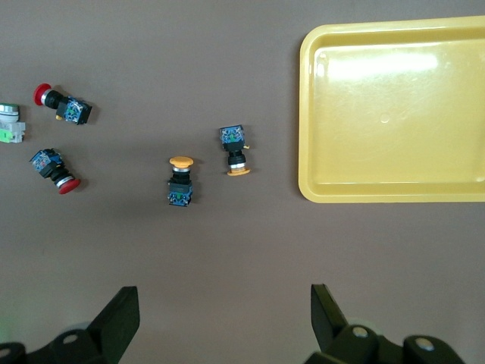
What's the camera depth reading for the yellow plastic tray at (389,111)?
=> About 455 millimetres
